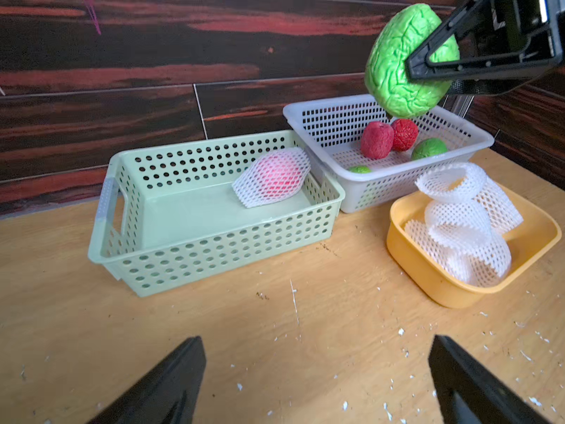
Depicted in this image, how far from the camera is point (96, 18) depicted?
0.333m

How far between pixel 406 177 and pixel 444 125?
0.208 meters

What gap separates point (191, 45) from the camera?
0.377 m

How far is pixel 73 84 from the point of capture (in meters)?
0.367

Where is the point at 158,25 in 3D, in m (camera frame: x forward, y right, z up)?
(0.353, -0.166, 0.238)

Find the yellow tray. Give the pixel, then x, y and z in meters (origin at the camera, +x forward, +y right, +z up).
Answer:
(439, 283), at (0.269, 0.193, -0.082)

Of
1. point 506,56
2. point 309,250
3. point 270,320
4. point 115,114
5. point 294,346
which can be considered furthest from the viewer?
point 115,114

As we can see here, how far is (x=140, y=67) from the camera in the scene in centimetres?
37.6

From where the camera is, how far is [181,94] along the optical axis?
1.359 ft

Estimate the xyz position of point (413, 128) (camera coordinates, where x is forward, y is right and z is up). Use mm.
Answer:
(506, 298, 177)

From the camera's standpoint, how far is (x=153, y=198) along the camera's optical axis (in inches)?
17.12

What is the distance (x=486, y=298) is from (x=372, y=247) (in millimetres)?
167

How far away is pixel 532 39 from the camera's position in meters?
0.119

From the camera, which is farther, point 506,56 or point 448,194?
point 448,194

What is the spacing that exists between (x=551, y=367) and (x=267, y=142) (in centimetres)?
49.5

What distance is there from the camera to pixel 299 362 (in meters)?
0.258

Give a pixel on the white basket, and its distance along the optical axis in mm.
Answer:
(369, 194), 375 mm

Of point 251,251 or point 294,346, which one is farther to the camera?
point 251,251

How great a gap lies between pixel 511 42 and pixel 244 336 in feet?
1.085
